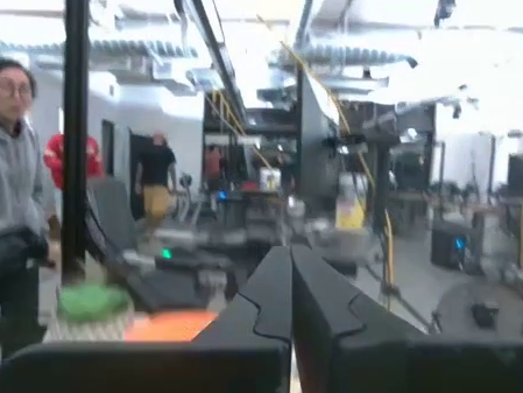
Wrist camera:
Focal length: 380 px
- How far to go forward till I'm level with the orange bowl at pixel [171, 327]?
(1) 37.5 centimetres
(2) 22.5 centimetres
(3) 13.4 centimetres
(4) 8.0 centimetres
- 2
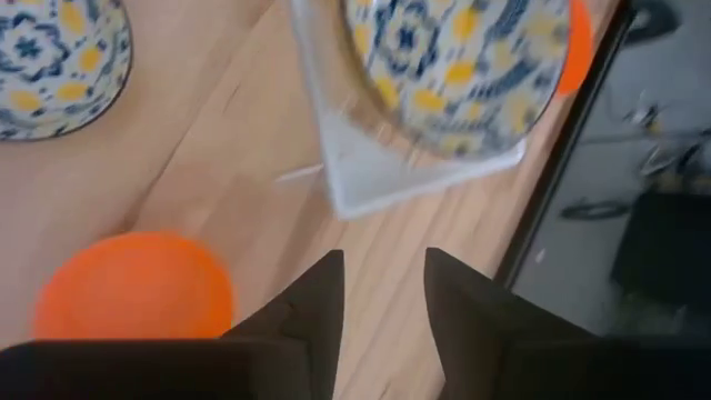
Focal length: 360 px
- How far to go forward till I'm level with the top floral bowl at pixel [64, 37]?
(1) 162.7 centimetres
(2) 34.9 centimetres
(3) 75.4 centimetres
(4) 16.2 centimetres
- 4
